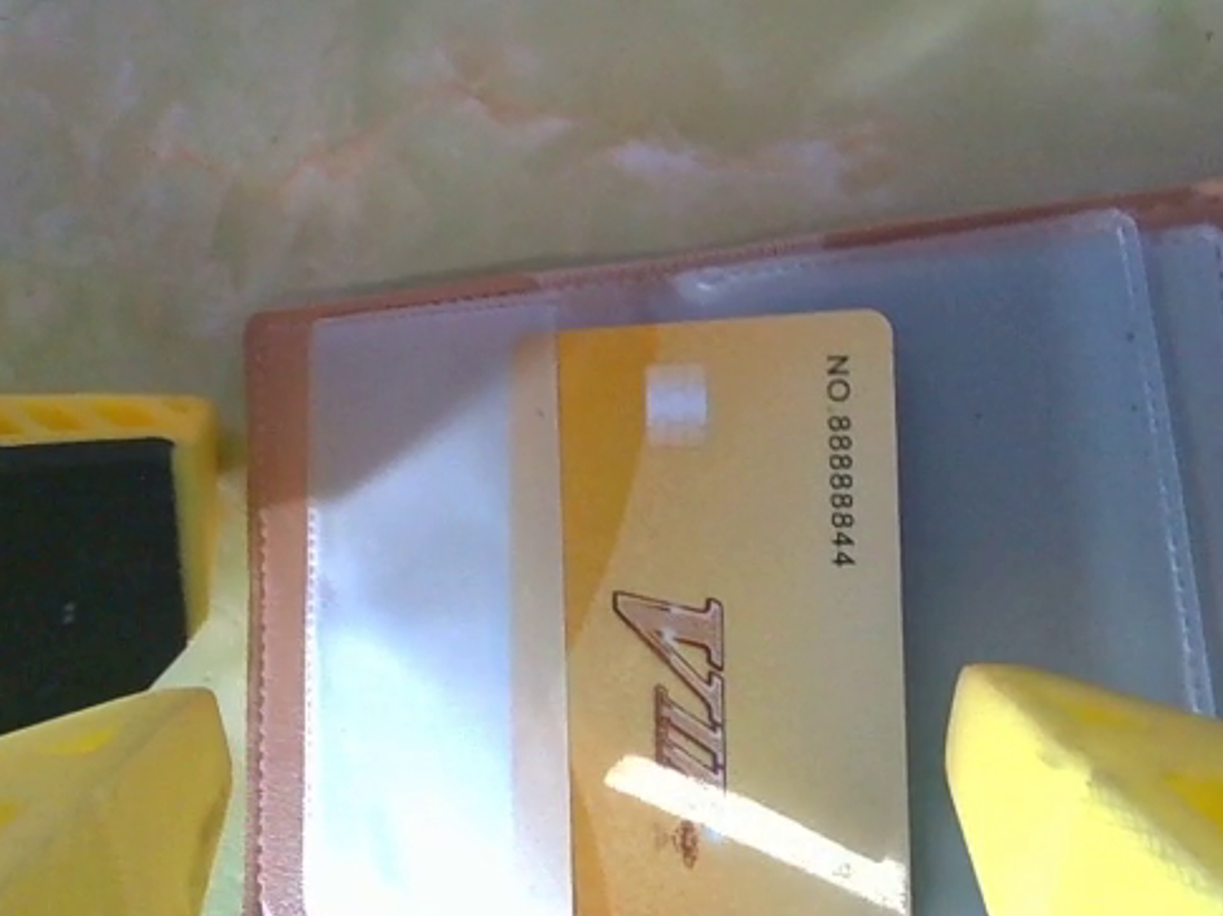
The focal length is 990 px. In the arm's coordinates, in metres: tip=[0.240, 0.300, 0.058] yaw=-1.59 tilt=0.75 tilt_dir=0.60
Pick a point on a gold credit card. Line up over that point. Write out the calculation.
Gold credit card: pixel (724, 503)
Spot straight below the gripper: (716, 665)
Gap right in the image ≈ 0.003 m
Gap up in the image ≈ 0.020 m
Image right, in the arm's axes = (cos(yaw), sin(yaw)) = (cos(-1.59), sin(-1.59)) = (-0.019, -1.000)
Image up, in the arm's axes = (-sin(yaw), cos(yaw)) = (1.000, -0.019)
Move = gap right * image right + gap up * image up = 0.003 * (-0.019, -1.000) + 0.020 * (1.000, -0.019) = (0.020, -0.003) m
Goal = tip + move = (0.240, 0.300) + (0.020, -0.003) = (0.260, 0.297) m
Length of the move = sqrt(0.020^2 + (-0.003)^2) = 0.02022 m
Already lined up (within 0.02 m)? 0.02022 >= 0.02, so no
